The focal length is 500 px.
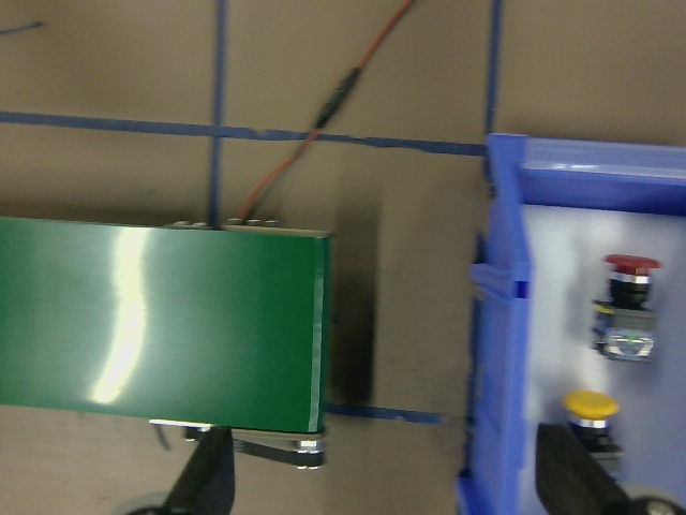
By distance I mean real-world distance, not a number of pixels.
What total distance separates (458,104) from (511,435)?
0.268 m

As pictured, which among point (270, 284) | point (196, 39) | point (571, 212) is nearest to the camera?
point (270, 284)

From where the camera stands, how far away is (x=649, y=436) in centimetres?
40.8

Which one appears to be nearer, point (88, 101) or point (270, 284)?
point (270, 284)

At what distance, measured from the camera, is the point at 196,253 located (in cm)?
37.4

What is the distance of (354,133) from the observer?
43.2 centimetres

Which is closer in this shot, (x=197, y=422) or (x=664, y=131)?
(x=197, y=422)

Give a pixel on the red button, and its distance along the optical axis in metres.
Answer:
(629, 263), 0.383 metres

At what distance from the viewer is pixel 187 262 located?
0.376 metres

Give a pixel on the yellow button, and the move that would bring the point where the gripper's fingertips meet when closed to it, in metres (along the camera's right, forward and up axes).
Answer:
(591, 403), offset (0.177, 0.225, -0.057)

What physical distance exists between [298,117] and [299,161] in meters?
0.038

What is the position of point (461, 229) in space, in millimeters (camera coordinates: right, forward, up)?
(97, 431, 22)

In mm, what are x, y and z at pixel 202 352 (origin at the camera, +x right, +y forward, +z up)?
(-113, 379, -75)

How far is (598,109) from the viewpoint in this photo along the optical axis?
1.371 feet

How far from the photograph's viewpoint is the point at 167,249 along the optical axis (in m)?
0.376

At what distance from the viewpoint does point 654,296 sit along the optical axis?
403 mm

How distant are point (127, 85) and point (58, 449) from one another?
347 millimetres

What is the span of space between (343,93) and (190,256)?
0.189 metres

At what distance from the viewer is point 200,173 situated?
1.455ft
